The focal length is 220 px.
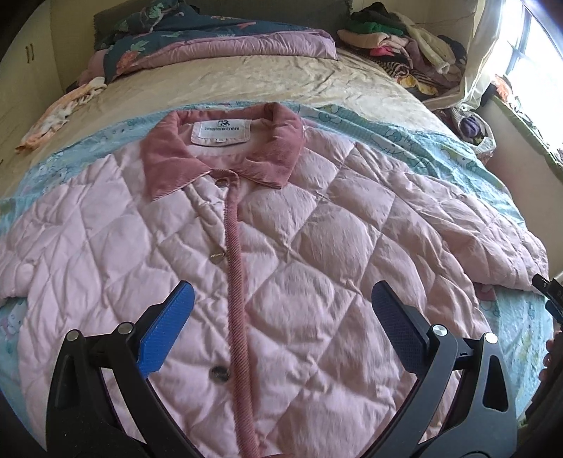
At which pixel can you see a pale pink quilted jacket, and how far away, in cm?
(289, 229), 20.2 cm

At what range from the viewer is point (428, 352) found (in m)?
0.054

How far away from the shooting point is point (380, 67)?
3.363ft

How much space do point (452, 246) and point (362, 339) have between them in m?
0.153

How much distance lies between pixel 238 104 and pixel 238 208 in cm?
29.5

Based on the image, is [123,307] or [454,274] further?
[454,274]

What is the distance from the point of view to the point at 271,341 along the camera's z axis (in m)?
0.140

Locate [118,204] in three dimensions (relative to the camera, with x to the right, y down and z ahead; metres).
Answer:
(-0.192, -0.024, 0.202)

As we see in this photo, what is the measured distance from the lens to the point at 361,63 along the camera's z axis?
840 millimetres

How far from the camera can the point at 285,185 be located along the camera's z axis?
23.4 cm

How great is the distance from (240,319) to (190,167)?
18.0 centimetres

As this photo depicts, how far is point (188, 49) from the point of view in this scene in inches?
26.17

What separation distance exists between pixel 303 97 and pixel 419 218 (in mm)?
400

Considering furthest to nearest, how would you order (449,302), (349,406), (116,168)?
1. (116,168)
2. (449,302)
3. (349,406)

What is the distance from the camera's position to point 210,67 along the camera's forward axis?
2.027 ft

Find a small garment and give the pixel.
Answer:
[60, 113]

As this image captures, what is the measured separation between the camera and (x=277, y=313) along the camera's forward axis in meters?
0.155

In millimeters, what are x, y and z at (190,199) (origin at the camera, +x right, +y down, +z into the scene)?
(-96, -26, 214)

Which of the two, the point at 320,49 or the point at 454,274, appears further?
the point at 320,49
